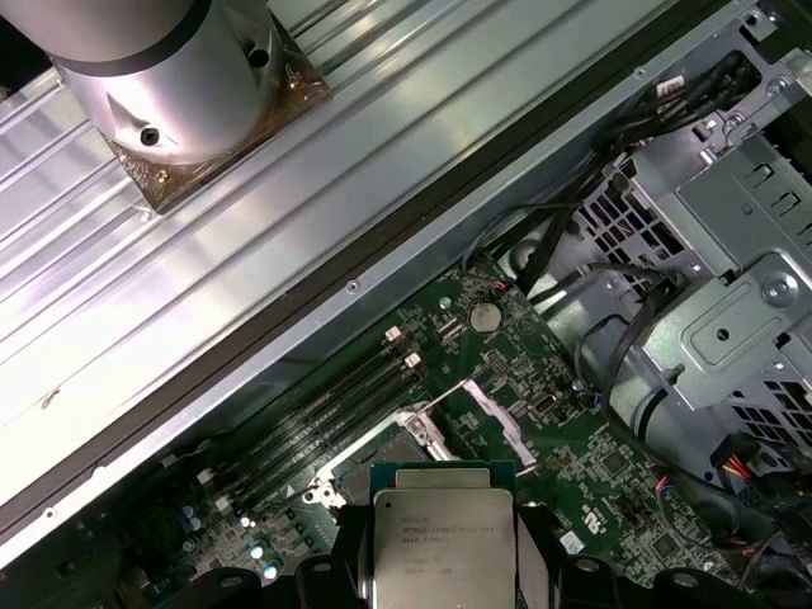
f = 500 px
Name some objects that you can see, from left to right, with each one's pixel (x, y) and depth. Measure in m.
green computer motherboard: [482, 367], 0.329 m
black cable bundle: [632, 270], 0.315 m
black cable bundle: [641, 324], 0.254 m
metal drive bracket: [708, 344], 0.244 m
black cable bundle: [730, 80], 0.226 m
metal drive bracket: [783, 94], 0.202 m

